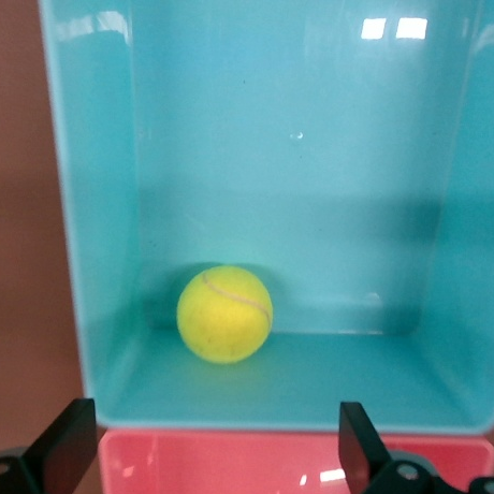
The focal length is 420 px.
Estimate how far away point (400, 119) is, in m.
0.271
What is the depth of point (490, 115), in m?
0.247
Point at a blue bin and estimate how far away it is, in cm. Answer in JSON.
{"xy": [95, 215], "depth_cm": 22.4}
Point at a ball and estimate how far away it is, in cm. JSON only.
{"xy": [224, 314], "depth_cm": 26.7}
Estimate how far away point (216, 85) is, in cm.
26.2
